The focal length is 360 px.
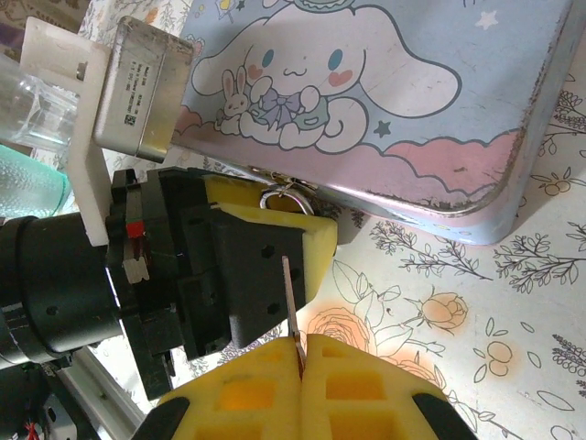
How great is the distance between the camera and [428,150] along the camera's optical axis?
10.2cm

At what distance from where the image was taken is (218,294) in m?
0.14

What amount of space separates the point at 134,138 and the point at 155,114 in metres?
0.01

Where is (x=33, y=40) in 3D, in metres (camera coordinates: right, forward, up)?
(-0.094, 0.127, 0.064)

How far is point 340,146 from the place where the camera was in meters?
0.12

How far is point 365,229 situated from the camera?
190 millimetres

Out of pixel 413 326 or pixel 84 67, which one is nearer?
pixel 84 67

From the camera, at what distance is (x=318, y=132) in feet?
0.41

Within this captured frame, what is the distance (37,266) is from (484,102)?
15.6 cm

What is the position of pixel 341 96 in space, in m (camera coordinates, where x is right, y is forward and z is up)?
(0.016, 0.124, 0.043)

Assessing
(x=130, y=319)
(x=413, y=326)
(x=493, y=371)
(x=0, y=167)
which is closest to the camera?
(x=130, y=319)

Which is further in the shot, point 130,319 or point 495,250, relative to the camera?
point 495,250

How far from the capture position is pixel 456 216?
3.79 inches

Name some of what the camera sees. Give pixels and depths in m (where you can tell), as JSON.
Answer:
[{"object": "padlock", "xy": [280, 196], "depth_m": 0.188}, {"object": "key", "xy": [288, 301]}]

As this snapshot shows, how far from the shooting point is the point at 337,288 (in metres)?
0.19

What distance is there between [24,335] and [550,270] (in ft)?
0.66

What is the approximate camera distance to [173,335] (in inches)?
4.94

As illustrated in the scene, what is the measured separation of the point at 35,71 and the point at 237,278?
10.6cm
